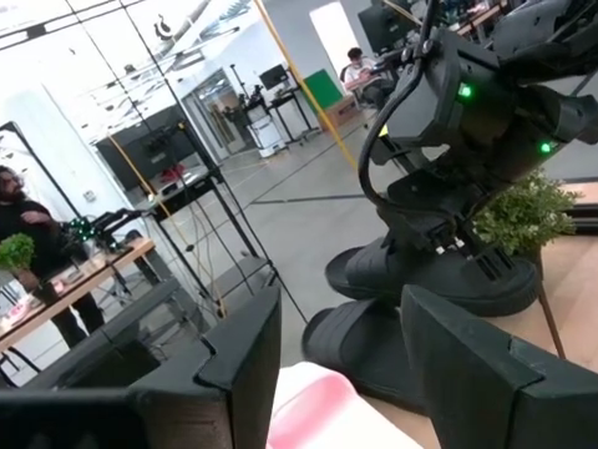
Query: How far is the pink slide @ column 317, row 399 from me, looking through this camera?
Result: 1.2 ft
Query: Tell me the distance from the camera to the surface at column 329, row 369.
Result: 1.3 ft
Query: Find the real distance, not the image one, between the pink slide @ column 317, row 399 and the person @ column 15, row 227.
Result: 8.7 ft
Query: Which is closest to the camera between the surface at column 406, row 263 and the person @ column 15, row 227?
Result: the surface at column 406, row 263
Query: Is the distance from the camera to the surface at column 133, row 374 smaller than the distance from the camera to the surface at column 302, row 178?
Result: yes
Query: How far away from the viewer does the surface at column 484, row 280 sit?
Result: 1.1 ft
Query: The surface at column 79, row 377 is how far from the camera?
Result: 7.1 ft
Query: Need depth of the surface at column 57, row 231 from the camera.
Result: 8.5 ft
